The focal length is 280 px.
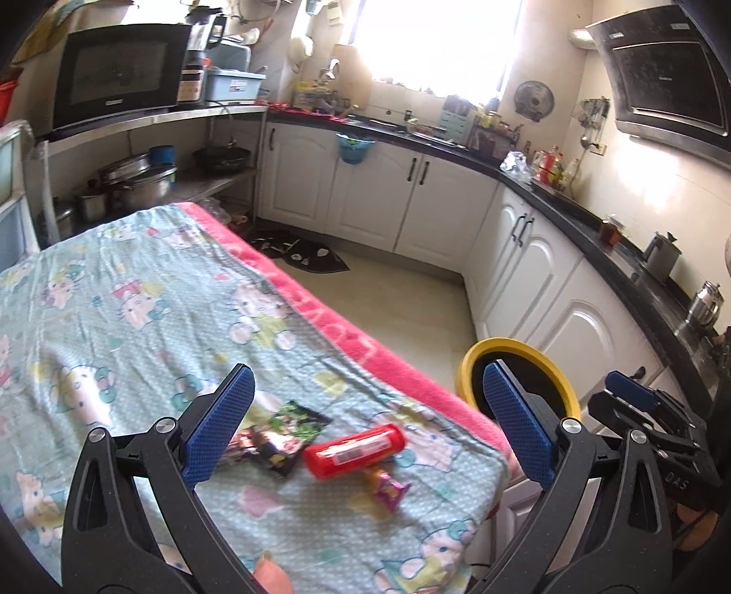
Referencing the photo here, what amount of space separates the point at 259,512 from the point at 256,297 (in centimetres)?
27.2

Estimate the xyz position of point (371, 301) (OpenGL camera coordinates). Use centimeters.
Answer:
(2.8, -5.4, -136.0)

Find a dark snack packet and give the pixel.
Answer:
(284, 435)

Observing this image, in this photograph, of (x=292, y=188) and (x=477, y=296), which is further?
(x=292, y=188)

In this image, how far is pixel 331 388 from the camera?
29.2cm

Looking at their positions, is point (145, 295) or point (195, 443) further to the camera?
point (145, 295)

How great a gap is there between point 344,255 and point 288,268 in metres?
0.360

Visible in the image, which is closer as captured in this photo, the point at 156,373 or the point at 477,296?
the point at 156,373

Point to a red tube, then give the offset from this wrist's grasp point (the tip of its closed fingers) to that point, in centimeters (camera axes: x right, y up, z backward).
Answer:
(355,449), offset (-0.8, -9.7, -7.5)

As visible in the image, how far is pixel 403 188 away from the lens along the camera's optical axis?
53.67 inches

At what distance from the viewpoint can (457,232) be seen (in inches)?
57.08

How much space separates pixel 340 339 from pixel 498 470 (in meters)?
0.253

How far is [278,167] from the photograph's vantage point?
1385 mm

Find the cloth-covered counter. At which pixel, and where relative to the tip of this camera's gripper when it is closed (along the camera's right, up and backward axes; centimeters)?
(137, 291), offset (-32.9, 3.3, -17.7)

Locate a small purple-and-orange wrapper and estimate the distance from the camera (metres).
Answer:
[388,486], 0.195 metres

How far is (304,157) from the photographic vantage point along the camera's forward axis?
133.7 centimetres

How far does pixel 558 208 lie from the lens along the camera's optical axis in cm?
77.6

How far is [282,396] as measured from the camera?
267 mm

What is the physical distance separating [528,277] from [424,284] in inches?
30.05

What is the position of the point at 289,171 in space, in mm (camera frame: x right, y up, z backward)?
(-412, 645, -1394)

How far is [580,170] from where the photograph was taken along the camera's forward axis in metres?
1.233
